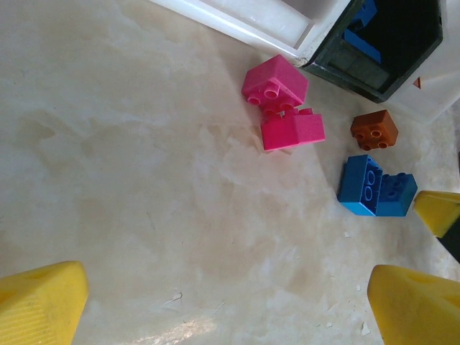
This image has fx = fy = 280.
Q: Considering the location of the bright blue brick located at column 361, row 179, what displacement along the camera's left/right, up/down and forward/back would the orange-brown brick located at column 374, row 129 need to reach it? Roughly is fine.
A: 0.02 m left, 0.05 m down and 0.02 m back
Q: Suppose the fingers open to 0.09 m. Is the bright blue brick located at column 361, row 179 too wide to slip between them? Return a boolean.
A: false
